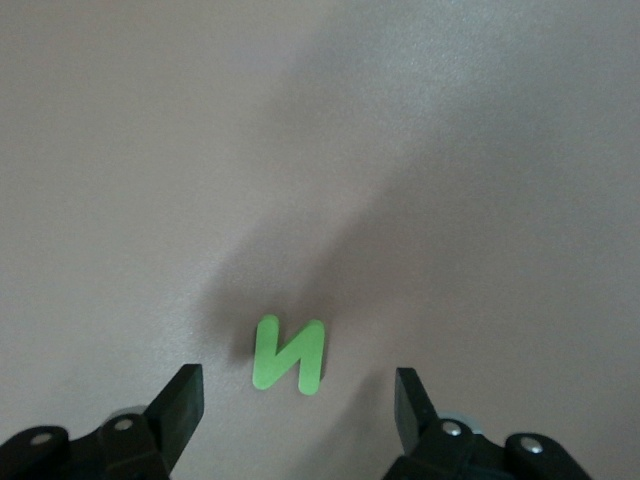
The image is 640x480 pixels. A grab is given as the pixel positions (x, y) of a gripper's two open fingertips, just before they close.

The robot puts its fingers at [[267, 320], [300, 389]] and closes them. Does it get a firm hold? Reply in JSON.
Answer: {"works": false, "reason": "too_narrow"}

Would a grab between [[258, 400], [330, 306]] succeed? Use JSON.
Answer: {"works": true}

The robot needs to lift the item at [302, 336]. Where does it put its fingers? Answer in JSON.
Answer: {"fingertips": [[232, 346], [346, 359]]}

